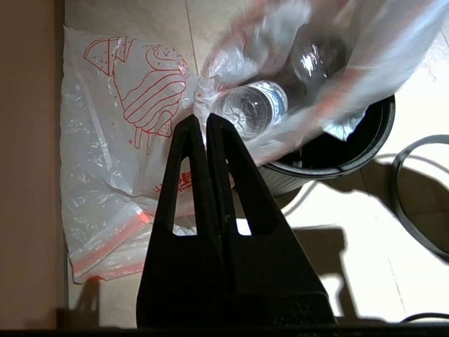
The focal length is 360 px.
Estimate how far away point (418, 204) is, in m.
0.727
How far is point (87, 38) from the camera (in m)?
0.721
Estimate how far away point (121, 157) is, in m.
0.640
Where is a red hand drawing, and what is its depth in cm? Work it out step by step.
Pixel: (150, 101)
Endpoints: (119, 98), (185, 61)
Apparent size = sqrt((185 - 119)^2 + (98 - 61)^2) = 76 px
Actual size: about 13.6 cm
Depth = focal length * actual size / apparent size = 360 * 13.6 / 76 = 64.4 cm
